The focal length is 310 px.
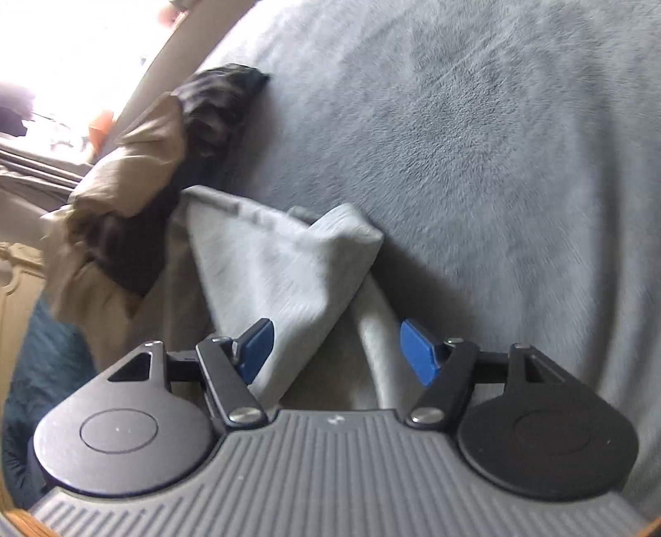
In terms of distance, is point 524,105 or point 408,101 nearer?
point 524,105

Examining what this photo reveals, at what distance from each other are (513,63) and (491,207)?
0.545 feet

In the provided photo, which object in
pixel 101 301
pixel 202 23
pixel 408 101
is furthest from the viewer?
pixel 202 23

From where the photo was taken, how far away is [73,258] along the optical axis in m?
0.42

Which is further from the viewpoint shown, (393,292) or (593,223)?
(393,292)

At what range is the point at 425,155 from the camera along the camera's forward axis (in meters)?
0.28

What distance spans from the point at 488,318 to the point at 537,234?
7.5cm

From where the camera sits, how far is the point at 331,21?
17.53 inches

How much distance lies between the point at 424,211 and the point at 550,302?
0.440 ft

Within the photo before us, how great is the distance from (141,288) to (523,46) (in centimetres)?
61.1

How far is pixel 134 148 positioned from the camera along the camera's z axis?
401 mm

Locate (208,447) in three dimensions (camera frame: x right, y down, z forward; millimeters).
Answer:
(-24, 35, 47)

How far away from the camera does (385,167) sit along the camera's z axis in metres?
0.30

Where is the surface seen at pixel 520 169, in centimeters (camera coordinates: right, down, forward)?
(15.1, -7.5, 21.6)

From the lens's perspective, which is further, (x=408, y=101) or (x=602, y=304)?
(x=408, y=101)

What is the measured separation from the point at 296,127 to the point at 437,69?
0.682 ft

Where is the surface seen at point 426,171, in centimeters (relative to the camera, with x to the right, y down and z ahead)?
(8.3, -8.4, 27.4)

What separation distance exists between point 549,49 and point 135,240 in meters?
0.59

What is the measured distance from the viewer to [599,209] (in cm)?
16.9

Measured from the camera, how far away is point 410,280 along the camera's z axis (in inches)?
10.24

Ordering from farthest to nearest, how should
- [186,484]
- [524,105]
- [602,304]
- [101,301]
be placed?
[101,301]
[524,105]
[602,304]
[186,484]

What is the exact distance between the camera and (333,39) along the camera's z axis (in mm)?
421

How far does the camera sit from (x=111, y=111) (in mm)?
1498
